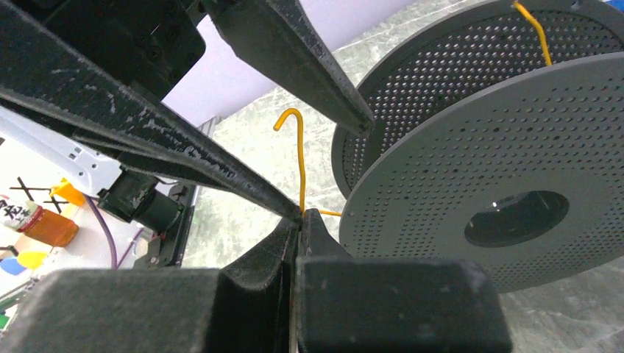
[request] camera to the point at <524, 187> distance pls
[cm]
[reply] 15.9cm
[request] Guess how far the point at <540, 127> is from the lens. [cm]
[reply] 13.2cm
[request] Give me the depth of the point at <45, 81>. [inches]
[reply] 2.7in
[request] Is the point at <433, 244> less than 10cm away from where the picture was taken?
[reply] no
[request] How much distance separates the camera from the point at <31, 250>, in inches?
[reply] 35.4in
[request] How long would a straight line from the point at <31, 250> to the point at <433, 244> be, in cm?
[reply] 114.6cm
